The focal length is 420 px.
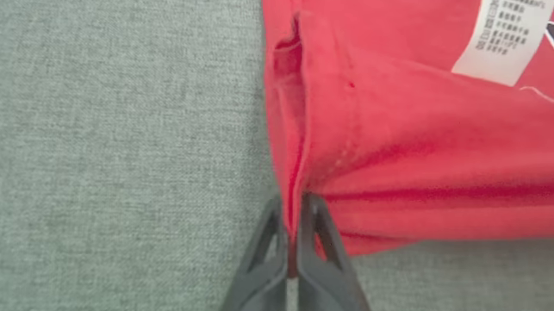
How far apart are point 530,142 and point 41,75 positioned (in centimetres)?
16.5

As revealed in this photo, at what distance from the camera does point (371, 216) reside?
119 millimetres

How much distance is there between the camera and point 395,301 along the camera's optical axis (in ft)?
0.393

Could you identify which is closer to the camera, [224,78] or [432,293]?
[432,293]

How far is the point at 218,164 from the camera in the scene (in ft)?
0.444

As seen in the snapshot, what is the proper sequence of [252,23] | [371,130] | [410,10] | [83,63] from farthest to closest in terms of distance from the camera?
[410,10] → [252,23] → [83,63] → [371,130]

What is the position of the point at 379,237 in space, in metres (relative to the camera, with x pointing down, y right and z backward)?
(0.025, 0.031, -0.122)

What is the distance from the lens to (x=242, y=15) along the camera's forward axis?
177 millimetres

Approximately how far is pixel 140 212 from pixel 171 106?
4.0cm

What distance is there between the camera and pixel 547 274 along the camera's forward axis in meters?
0.134

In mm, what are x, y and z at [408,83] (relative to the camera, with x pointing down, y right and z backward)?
(-23, 43, -134)

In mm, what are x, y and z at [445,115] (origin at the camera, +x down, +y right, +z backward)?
(-12, 53, -129)

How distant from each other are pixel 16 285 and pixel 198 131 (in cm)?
6.9

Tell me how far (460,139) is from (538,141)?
0.031 metres

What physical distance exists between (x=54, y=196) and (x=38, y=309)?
32mm

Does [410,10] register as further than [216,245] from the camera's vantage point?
Yes

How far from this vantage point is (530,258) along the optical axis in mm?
136

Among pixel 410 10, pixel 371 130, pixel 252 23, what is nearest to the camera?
pixel 371 130

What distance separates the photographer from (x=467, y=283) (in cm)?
12.7

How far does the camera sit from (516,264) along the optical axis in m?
0.134

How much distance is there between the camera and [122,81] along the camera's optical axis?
148 mm

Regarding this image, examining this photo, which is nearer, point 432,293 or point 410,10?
point 432,293
